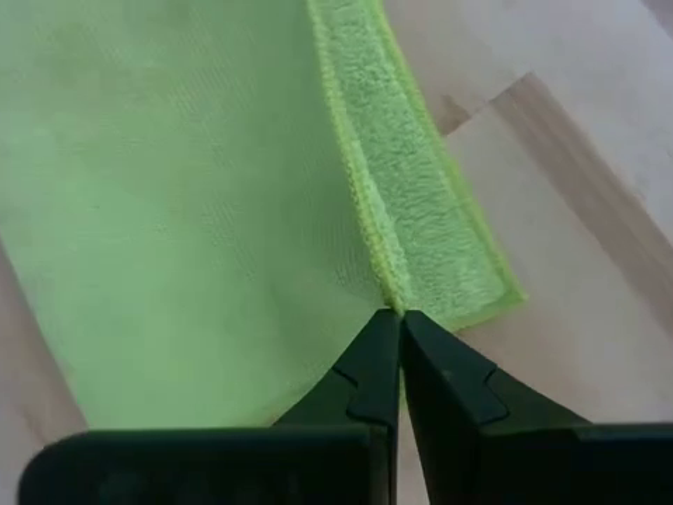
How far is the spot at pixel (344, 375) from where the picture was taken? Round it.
7 centimetres
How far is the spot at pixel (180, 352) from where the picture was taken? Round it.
17 centimetres
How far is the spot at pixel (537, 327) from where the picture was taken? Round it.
15 centimetres
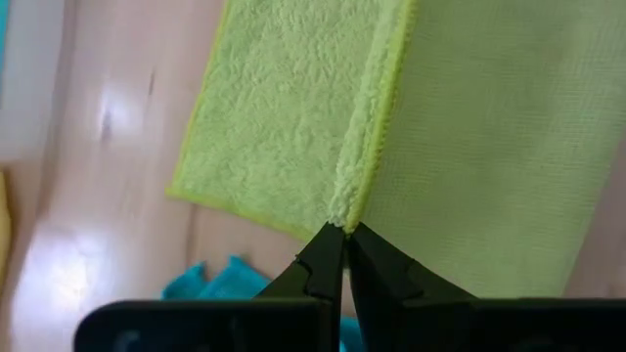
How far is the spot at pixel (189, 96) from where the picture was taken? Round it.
17 centimetres
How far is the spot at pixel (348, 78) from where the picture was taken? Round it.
14 centimetres
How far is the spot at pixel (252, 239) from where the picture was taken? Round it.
16 centimetres
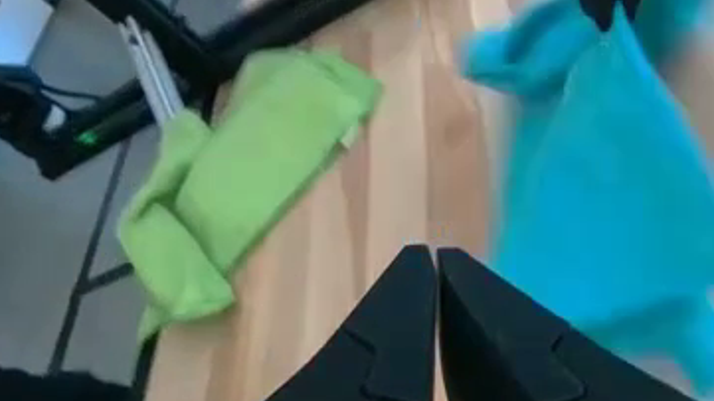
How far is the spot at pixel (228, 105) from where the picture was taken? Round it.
57 centimetres
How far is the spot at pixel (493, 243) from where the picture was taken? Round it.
35 centimetres
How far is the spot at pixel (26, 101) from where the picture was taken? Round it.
71 centimetres
